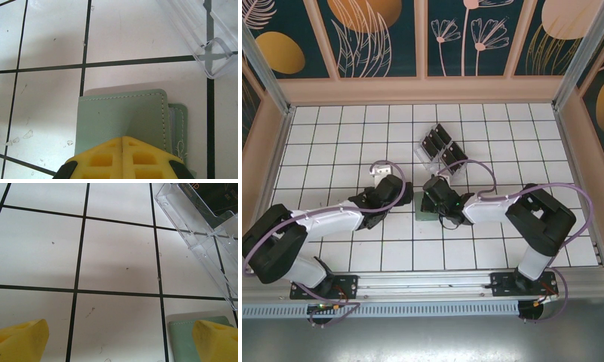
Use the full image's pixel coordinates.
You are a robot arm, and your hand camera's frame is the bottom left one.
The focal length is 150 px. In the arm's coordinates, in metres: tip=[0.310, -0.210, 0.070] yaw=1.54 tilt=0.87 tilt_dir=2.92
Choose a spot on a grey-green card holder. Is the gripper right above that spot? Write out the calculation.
Grey-green card holder: at (184, 339)
Going straight down, the gripper lands at: (106, 329)
Error right in the picture ≈ 0.086 m
Error up in the picture ≈ -0.011 m
Picture right, in the arm's axes = (cos(yaw), sin(yaw)) = (cos(1.54), sin(1.54)) = (0.031, 1.000)
Picture up, in the arm's axes = (-sin(yaw), cos(yaw)) = (-1.000, 0.031)
Move = error right * picture right + error up * picture up = 0.086 * (0.031, 1.000) + (-0.011) * (-1.000, 0.031) = (0.014, 0.086) m
New position = tip + move = (0.310, -0.210) + (0.014, 0.086) = (0.324, -0.124) m
Distance to move = sqrt(0.014^2 + 0.086^2) = 0.087 m
Lined up (within 0.02 m)? 0.087 >= 0.02, so no
